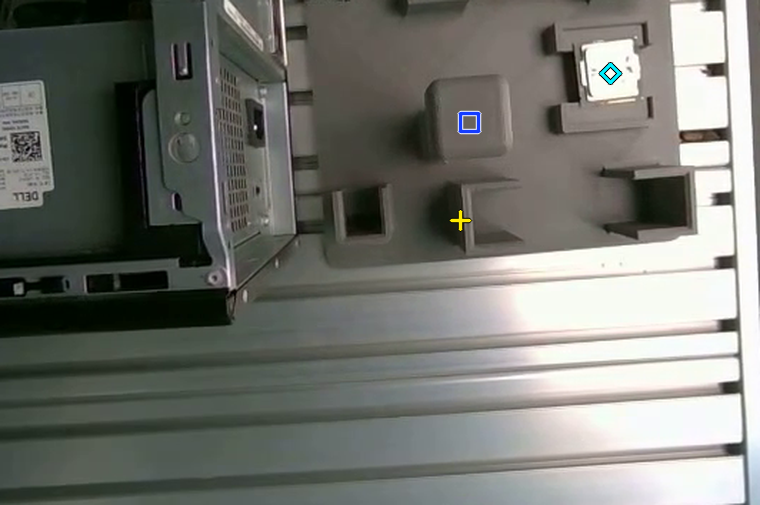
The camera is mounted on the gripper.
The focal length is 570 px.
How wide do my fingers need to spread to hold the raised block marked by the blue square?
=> 3.1cm
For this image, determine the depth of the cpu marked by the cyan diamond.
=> 32.7cm
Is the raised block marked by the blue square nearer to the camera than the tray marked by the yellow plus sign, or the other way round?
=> the raised block
